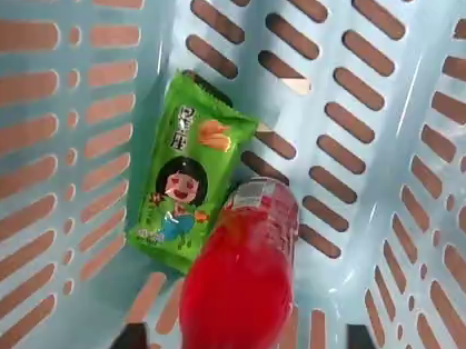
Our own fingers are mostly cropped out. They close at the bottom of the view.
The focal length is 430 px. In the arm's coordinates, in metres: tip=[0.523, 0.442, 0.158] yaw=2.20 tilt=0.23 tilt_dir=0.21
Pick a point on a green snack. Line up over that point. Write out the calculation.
Green snack: at (202, 133)
Going straight down, the gripper lands at: (257, 301)
Offset right in the picture ~ -0.045 m
Offset up in the picture ~ 0.047 m
Picture right, in the arm's axes = (cos(yaw), sin(yaw)) = (cos(2.20), sin(2.20)) = (-0.589, 0.808)
Picture up, in the arm's axes = (-sin(yaw), cos(yaw)) = (-0.808, -0.589)
Move = offset right * picture right + offset up * picture up = -0.045 * (-0.589, 0.808) + 0.047 * (-0.808, -0.589) = (-0.011, -0.064) m
Target = tip + move = (0.523, 0.442) + (-0.011, -0.064) = (0.512, 0.378) m
Distance to move = sqrt((-0.011)**2 + (-0.064)**2) = 0.065 m
Lined up already (within 0.02 m)? 0.065 >= 0.02, so no
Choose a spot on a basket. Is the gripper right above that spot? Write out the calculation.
Basket: at (428, 67)
Going straight down, the gripper lands at: (257, 301)
Offset right in the picture ~ 0.088 m
Offset up in the picture ~ 0.085 m
Picture right, in the arm's axes = (cos(yaw), sin(yaw)) = (cos(2.20), sin(2.20)) = (-0.589, 0.808)
Picture up, in the arm's axes = (-sin(yaw), cos(yaw)) = (-0.808, -0.589)
Move = offset right * picture right + offset up * picture up = 0.088 * (-0.589, 0.808) + 0.085 * (-0.808, -0.589) = (-0.121, 0.021) m
Target = tip + move = (0.523, 0.442) + (-0.121, 0.021) = (0.402, 0.463) m
Distance to move = sqrt((-0.121)**2 + 0.021**2) = 0.123 m
Lined up (within 0.02 m)? 0.123 >= 0.02, so no
